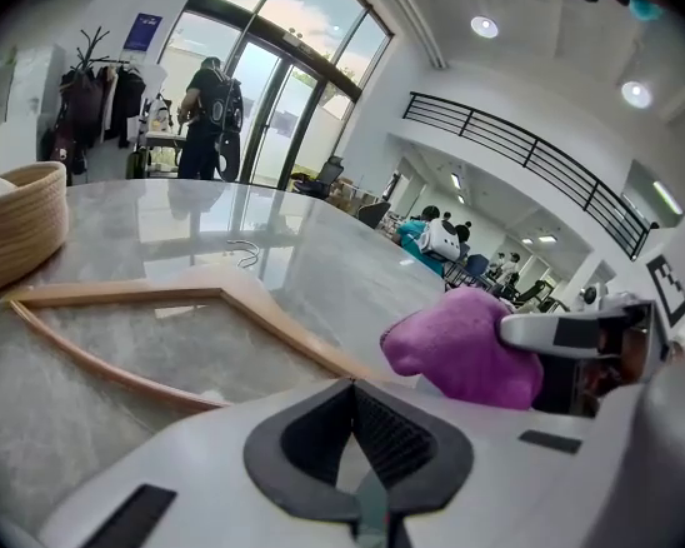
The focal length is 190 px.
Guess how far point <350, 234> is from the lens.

approx. 55.6 cm

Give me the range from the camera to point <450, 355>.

approx. 10.6 cm

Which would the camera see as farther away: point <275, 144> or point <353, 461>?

point <275, 144>

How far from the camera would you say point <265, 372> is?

approx. 13.1 cm

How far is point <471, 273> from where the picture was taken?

approx. 338.9 cm

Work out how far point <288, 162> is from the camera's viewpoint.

approx. 342.7 cm

